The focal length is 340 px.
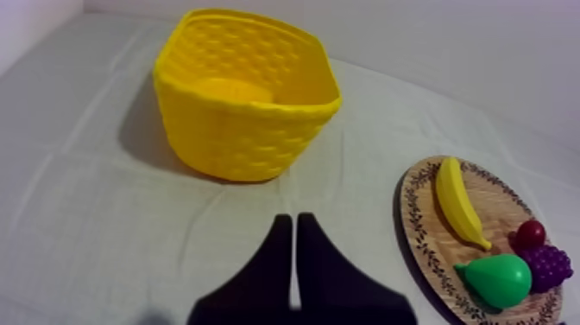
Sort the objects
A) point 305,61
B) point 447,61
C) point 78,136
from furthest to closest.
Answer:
point 447,61 > point 305,61 > point 78,136

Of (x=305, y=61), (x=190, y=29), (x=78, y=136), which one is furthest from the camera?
(x=305, y=61)

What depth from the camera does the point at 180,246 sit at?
11.58 inches

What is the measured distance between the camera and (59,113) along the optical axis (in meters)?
0.36

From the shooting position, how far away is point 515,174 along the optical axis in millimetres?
594

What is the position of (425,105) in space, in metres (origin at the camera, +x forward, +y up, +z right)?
(0.663, 0.126, 0.289)

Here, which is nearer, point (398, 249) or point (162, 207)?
point (162, 207)

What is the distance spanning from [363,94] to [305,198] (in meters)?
0.31

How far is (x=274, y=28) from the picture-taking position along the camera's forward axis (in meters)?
0.45

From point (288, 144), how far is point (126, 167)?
0.595 ft

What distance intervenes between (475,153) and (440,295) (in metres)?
0.38

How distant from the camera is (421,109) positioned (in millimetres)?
646

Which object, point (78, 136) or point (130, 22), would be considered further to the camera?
point (130, 22)

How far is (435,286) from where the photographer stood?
1.064ft

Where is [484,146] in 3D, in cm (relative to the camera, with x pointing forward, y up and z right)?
(62.6, 4.0, 41.7)

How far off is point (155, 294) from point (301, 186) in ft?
0.70

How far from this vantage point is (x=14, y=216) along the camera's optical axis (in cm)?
24.8

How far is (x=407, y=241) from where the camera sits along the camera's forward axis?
36.6 centimetres

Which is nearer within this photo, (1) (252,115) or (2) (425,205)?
(1) (252,115)

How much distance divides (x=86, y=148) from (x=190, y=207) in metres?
0.15

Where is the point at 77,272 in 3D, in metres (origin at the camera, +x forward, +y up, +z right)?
(0.238, -0.094, -0.186)

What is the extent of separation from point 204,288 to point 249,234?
0.08 meters

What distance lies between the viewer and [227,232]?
32.2cm
